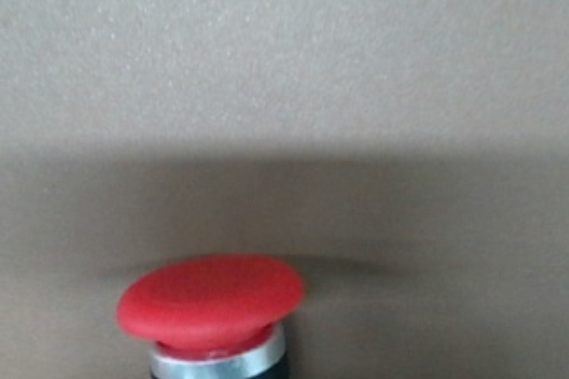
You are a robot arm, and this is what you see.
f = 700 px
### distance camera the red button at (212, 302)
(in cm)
~13.7 cm

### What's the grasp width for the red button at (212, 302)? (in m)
~0.036 m

